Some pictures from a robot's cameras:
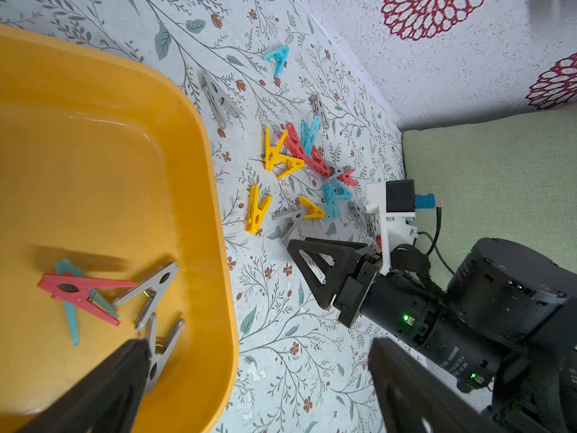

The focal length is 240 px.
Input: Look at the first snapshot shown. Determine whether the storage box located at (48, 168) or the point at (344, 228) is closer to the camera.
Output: It's the storage box located at (48, 168).
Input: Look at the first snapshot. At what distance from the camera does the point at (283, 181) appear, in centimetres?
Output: It's 35 cm away.
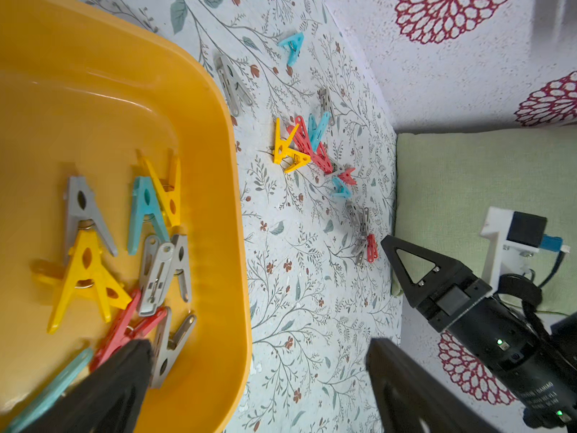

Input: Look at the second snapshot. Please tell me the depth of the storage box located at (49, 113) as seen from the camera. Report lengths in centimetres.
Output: I'd say 13 cm.
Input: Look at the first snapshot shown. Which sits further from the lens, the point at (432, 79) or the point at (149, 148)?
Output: The point at (432, 79) is the more distant one.
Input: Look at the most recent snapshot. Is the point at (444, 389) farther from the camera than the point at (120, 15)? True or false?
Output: False.
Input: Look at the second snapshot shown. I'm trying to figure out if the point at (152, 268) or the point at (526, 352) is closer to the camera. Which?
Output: the point at (152, 268)
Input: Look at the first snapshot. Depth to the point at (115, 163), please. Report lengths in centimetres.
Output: Maybe 18 cm.
